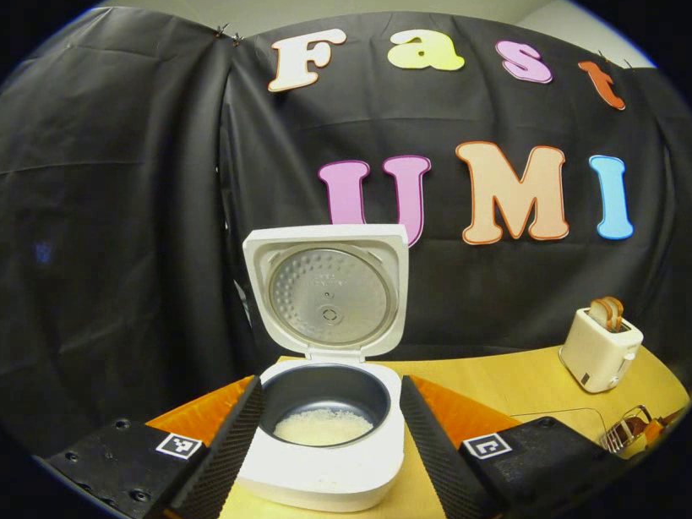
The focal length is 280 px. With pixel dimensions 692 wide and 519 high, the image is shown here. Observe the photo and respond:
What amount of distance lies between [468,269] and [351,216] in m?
0.338

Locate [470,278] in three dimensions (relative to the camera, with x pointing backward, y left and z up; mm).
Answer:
(-642, -320, -54)

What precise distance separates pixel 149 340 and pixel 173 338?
0.272 ft

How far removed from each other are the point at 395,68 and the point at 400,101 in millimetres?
129

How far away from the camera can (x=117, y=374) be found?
355 millimetres

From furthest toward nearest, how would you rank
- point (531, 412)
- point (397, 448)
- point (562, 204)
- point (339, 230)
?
point (562, 204) > point (531, 412) > point (339, 230) > point (397, 448)

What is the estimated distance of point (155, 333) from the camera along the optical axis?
462 millimetres

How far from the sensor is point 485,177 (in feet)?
1.854

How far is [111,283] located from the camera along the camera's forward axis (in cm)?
37.6

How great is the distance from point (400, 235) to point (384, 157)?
405mm

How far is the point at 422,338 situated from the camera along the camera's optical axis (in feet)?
2.345

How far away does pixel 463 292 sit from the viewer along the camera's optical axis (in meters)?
0.655

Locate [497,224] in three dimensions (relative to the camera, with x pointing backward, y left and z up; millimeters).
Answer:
(-588, -373, 99)

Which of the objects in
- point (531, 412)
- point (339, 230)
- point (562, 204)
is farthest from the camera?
point (562, 204)

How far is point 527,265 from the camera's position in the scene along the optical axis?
1.957 ft

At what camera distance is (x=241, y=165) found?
2.080 feet

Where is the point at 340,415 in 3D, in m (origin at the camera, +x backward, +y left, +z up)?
(-0.376, 0.007, -0.291)

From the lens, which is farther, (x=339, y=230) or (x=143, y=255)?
(x=143, y=255)

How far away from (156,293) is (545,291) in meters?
0.971

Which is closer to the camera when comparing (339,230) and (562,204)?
(339,230)

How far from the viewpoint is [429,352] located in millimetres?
720

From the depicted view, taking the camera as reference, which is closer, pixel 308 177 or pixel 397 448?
pixel 397 448

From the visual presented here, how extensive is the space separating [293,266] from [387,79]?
0.610 meters
